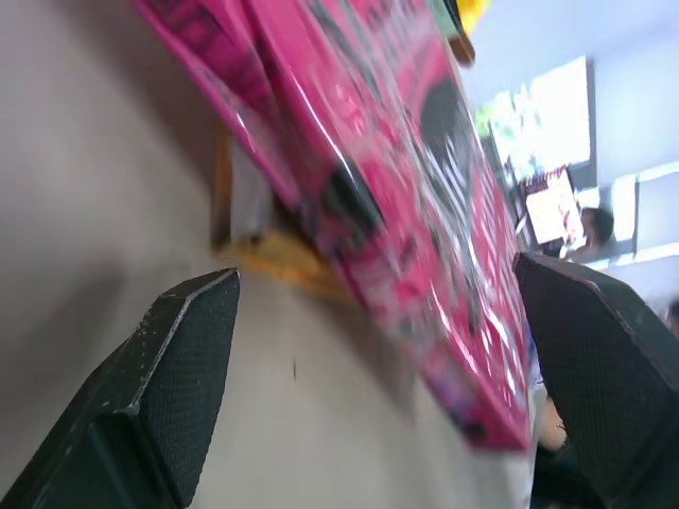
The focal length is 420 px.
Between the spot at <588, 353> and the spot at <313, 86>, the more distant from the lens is the spot at <313, 86>.
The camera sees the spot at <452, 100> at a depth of 22.5cm.
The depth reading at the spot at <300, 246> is 13.5cm.
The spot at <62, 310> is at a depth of 8.6cm.
